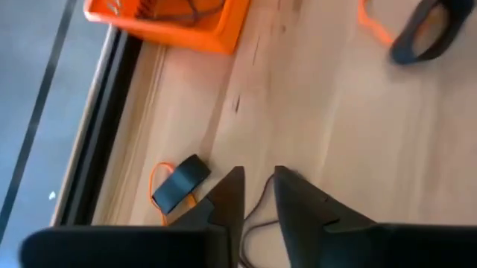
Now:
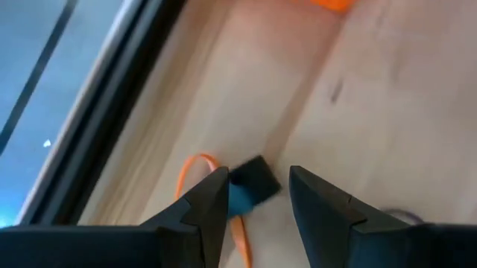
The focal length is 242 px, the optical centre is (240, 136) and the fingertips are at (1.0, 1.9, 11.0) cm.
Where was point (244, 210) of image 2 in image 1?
[190, 190]
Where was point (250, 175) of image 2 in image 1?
[191, 167]
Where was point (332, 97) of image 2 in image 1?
[234, 110]
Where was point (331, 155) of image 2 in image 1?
[240, 147]
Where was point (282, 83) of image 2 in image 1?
[204, 105]
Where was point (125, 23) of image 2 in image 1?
[102, 74]
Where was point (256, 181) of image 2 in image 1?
[195, 170]
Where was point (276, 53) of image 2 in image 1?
[197, 86]
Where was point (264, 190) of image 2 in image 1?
[201, 175]
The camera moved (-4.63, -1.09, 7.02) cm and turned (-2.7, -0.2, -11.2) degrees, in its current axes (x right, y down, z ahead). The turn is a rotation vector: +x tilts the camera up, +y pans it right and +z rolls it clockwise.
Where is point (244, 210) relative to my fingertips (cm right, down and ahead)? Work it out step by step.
Same point in image 1: (190, 190)
Lens distortion: small
Without the rotation = (190, 190) rotated by (2.7, 0.2, 11.2) degrees = (183, 168)
Parallax in x = 183 − 244 = -61 px
Pixels from centre = 183 − 240 = -57 px
Depth = (focal length × move right − pixels from centre × move ahead) ÷ parallax = (242 × (-4.63) − (-57) × 7.02) ÷ (-61) = (-1120.46 − (-400.14)) ÷ (-61) = -720.32 ÷ (-61) = 11.8 cm
Right of the camera = (x − centre x) × depth ÷ focal length = (244 − 240) × 11.8 ÷ 242 = 0.2 cm
Down from the camera = (y − centre y) × depth ÷ focal length = (210 − 136) × 11.8 ÷ 242 = 3.6 cm
From the fingertips = (right, down, depth) − fingertips = (0.2, 3.6, 11.8) − (1.0, 1.9, 11.0) = (-0.8, 1.7, 0.8) cm
Would the fingertips close on that exact spot? no
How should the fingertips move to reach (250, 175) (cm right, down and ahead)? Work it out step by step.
Same point in image 1: (191, 167)
Lens distortion: small
Without the rotation = (191, 167) rotated by (2.7, 0.2, 11.2) degrees = (188, 146)
Parallax in x = 188 − 250 = -62 px
Pixels from centre = 188 − 240 = -52 px
Depth = (focal length × move right − pixels from centre × move ahead) ÷ parallax = (242 × (-4.63) − (-52) × 7.02) ÷ (-62) = (-1120.46 − (-365.04)) ÷ (-62) = -755.42 ÷ (-62) = 12.2 cm
Right of the camera = (x − centre x) × depth ÷ focal length = (250 − 240) × 12.2 ÷ 242 = 0.5 cm
Down from the camera = (y − centre y) × depth ÷ focal length = (175 − 136) × 12.2 ÷ 242 = 2.0 cm
From the fingertips = (right, down, depth) − fingertips = (0.5, 2.0, 12.2) − (1.0, 1.9, 11.0) = (-0.5, 0.1, 1.2) cm
Would the fingertips close on that exact spot? maybe
